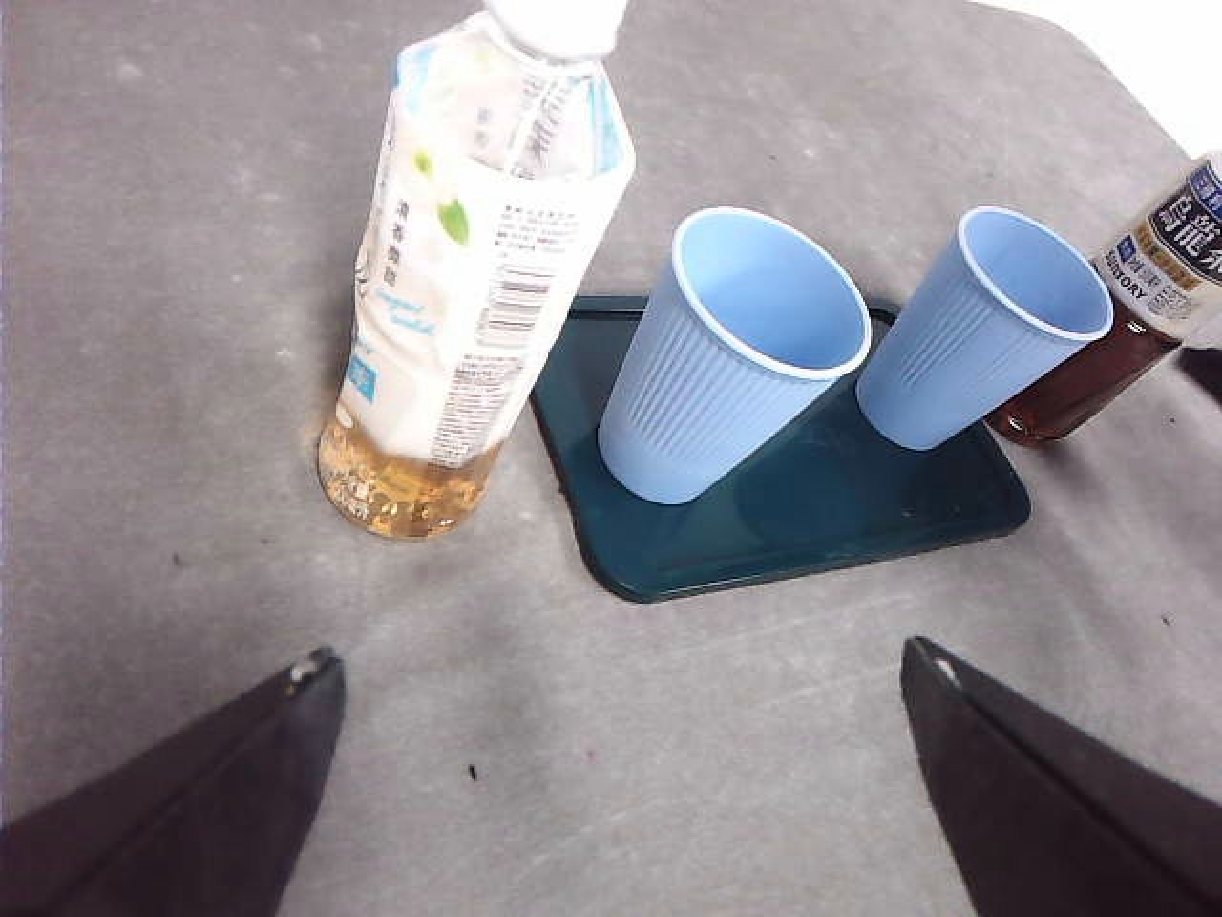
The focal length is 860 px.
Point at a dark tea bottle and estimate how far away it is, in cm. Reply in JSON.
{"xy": [1159, 272], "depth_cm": 41.2}
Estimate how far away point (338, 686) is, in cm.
12.3
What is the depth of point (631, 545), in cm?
36.4
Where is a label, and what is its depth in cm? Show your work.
Pixel: (472, 258)
Edge pixels: (363, 243), (572, 295)
Span in pixels = sqrt((572 - 363)^2 + (295 - 243)^2) = 215 px
Real span ≈ 6.0 cm
Depth = focal length * real span / span in pixels = 860 * 6.0 / 215 = 24.0 cm
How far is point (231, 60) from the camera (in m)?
0.44
